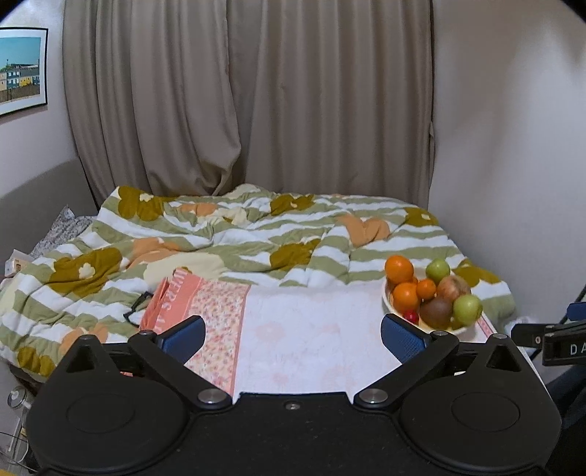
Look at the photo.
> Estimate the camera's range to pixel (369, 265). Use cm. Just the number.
95.4
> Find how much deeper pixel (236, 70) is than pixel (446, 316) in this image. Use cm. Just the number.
76.8
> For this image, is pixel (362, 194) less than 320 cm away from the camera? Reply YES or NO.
YES
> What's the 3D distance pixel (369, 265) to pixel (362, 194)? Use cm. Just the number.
80.1
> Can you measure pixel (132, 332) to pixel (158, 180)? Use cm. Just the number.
102.1
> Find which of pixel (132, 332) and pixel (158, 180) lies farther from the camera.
pixel (158, 180)
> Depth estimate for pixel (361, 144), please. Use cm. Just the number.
144.8
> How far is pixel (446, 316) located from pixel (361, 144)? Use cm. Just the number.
127.8
